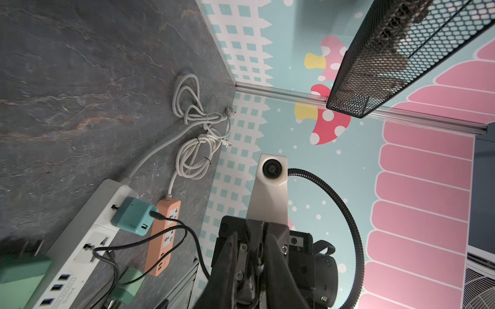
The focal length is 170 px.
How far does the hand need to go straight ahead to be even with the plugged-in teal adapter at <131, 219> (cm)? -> approximately 11.4 centimeters
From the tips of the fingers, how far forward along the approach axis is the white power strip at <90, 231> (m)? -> approximately 0.091 meters
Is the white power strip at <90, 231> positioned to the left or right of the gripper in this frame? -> left
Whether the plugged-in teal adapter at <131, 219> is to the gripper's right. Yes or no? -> no
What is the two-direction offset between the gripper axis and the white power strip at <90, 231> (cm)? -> 20.3 centimeters to the left / 9.8 centimeters down
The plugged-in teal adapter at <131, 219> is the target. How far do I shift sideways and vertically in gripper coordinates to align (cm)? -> 16.7 centimeters to the left / 10.4 centimeters down
